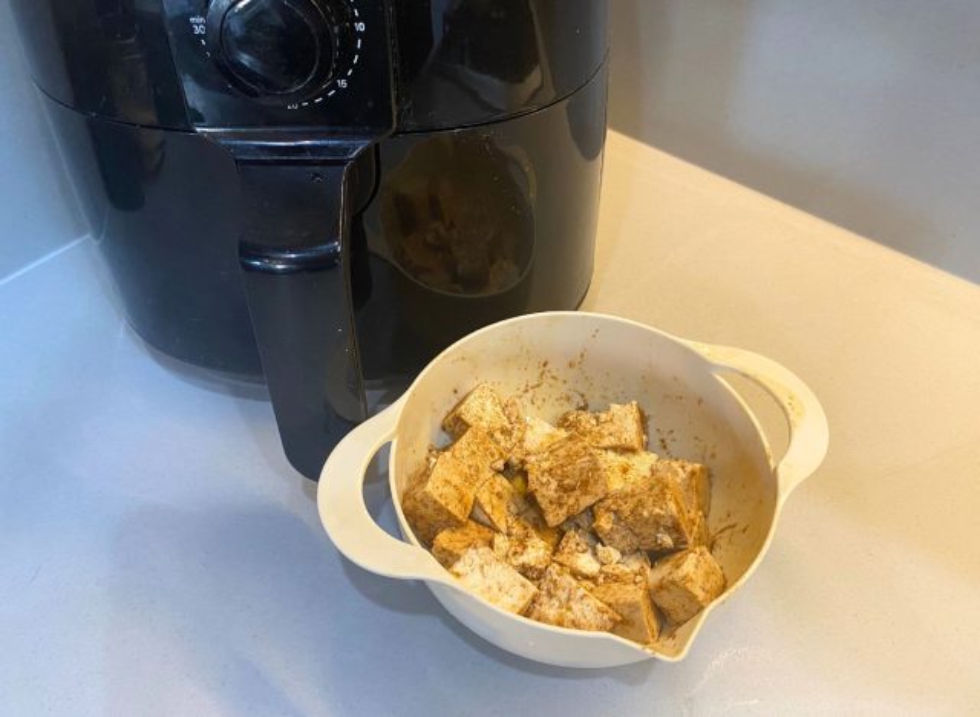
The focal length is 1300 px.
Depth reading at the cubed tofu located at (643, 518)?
21.3 in
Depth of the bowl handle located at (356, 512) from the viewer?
19.5 in
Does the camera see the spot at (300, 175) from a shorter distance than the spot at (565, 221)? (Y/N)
Y
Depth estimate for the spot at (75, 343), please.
27.1 in
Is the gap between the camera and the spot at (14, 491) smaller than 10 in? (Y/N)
N
